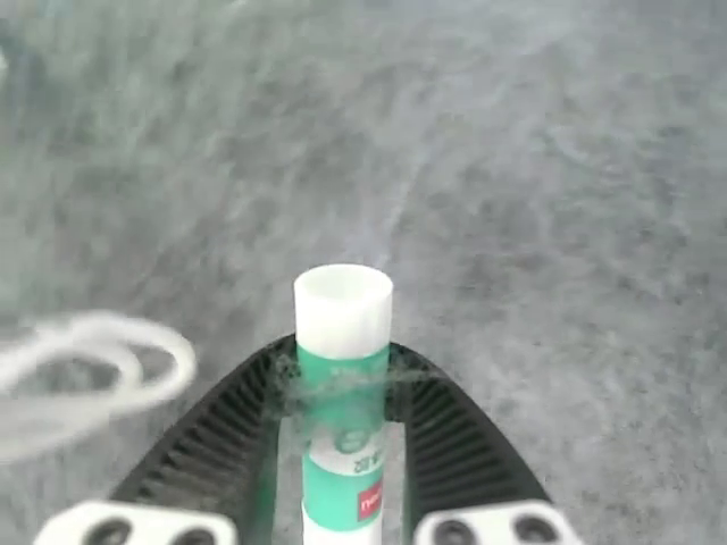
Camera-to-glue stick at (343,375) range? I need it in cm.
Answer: 11.4
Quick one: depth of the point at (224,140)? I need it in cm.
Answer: 17.3
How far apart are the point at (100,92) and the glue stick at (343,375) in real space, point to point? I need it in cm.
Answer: 13.2
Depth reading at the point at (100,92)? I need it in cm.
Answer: 17.2
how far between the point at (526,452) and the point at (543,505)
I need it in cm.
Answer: 11.0
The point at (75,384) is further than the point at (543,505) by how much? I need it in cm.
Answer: 10.4
